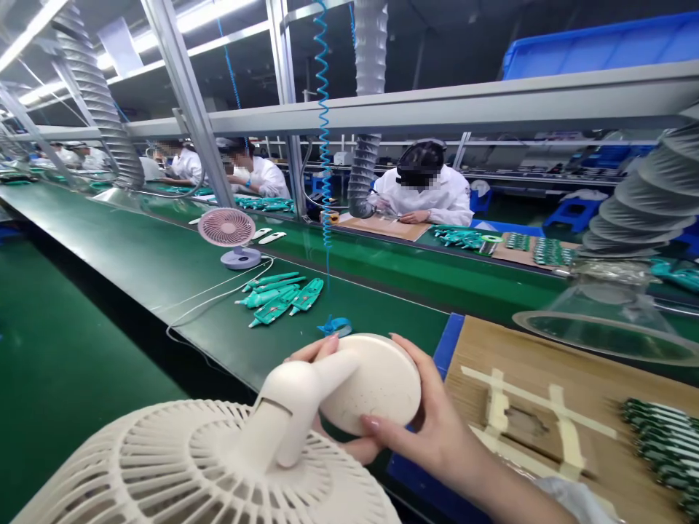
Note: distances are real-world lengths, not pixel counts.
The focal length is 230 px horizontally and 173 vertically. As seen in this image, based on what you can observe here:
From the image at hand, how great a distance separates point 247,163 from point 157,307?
1402mm

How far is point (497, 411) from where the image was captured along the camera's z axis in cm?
31.6

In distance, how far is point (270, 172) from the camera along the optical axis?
1491 mm

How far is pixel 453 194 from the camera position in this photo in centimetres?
108.9

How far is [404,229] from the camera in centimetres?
99.6

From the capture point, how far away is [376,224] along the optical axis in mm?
1036

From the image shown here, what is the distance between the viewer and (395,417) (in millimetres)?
204

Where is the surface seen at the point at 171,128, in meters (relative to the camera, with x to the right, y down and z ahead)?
(-0.659, -0.657, 0.797)

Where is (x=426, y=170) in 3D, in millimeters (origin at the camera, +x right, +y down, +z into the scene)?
(315, -499, 930)

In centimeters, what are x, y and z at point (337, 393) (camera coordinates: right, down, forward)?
(-1.2, 16.7, 22.0)

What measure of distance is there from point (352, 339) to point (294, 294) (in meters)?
0.340

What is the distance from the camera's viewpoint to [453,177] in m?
1.070

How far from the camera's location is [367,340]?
22.7 cm

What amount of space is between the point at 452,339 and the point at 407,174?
2.900 ft

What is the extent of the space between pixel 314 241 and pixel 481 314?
80.4cm

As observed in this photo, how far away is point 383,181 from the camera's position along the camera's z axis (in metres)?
1.214
